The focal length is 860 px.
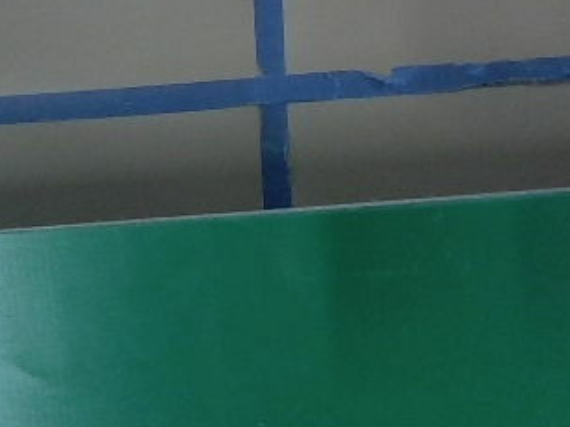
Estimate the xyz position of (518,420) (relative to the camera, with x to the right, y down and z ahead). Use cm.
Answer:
(6.3, 5.7, 24.0)

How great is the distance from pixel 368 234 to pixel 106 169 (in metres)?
0.11

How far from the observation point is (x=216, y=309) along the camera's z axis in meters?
0.24

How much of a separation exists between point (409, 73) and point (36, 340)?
15.8 centimetres

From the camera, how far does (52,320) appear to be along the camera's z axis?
23.4 centimetres

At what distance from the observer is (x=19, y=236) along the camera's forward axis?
9.19 inches

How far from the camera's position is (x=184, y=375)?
0.774 ft

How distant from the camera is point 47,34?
30.1 centimetres

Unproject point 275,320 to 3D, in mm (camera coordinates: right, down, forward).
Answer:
(-3, 29, 237)

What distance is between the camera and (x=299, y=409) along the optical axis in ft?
0.78

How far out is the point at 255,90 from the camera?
0.30m

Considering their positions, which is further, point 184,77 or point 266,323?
point 184,77

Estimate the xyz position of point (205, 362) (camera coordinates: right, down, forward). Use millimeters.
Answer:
(-22, 41, 236)

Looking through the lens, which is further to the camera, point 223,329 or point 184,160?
point 184,160

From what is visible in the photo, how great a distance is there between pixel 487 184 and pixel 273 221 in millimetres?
104

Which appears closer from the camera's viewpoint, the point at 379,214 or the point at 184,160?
the point at 379,214

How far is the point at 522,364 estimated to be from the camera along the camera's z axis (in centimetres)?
24.0

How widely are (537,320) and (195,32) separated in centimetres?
15.0

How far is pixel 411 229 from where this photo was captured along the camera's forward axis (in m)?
0.24

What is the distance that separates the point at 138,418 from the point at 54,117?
12.0cm

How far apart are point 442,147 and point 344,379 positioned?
0.10m
